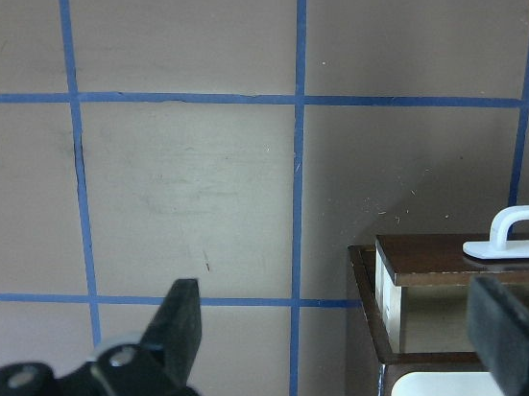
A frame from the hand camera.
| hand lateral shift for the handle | right by 140 mm |
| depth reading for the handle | 334 mm |
